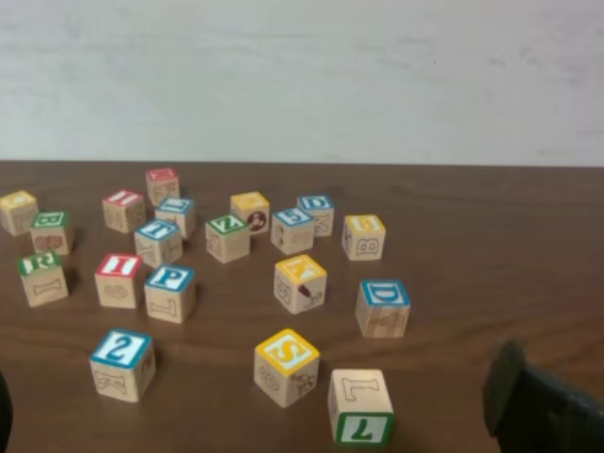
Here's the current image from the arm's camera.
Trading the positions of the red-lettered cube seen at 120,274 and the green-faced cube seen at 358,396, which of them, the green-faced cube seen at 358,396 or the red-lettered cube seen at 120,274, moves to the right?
the red-lettered cube
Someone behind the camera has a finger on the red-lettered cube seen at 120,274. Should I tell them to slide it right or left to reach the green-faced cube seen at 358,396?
right
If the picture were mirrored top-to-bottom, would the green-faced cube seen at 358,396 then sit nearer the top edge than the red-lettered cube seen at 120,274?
yes
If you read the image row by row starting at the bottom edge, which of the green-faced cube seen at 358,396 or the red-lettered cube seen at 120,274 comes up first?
the green-faced cube
